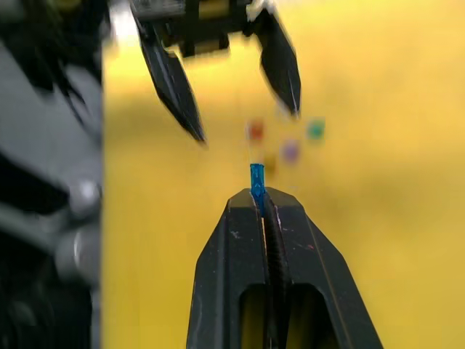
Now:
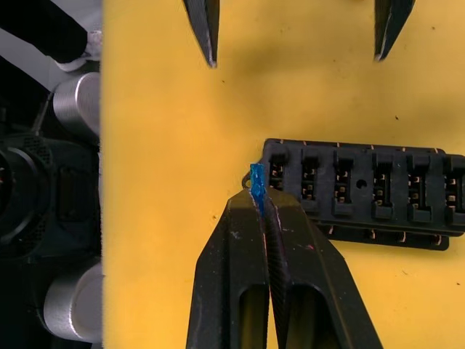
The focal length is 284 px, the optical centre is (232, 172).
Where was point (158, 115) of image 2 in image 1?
[148, 273]
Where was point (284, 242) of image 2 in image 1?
on the gripper
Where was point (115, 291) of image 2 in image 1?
out of view
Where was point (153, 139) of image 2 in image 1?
[146, 293]
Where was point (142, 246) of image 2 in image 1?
out of view
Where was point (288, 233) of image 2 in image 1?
on the gripper
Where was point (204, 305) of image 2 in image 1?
on the gripper
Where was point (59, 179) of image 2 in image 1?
[60, 334]
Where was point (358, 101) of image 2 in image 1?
hidden
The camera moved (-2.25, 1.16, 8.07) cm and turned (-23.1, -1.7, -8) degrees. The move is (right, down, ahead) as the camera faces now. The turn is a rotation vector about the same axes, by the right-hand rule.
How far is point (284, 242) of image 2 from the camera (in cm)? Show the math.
In image 1: it moves with the camera, so can't triangulate
Depth ≈ 6.6 cm
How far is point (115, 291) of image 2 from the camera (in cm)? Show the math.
In image 1: out of view, so can't triangulate
Depth ≈ 16.5 cm
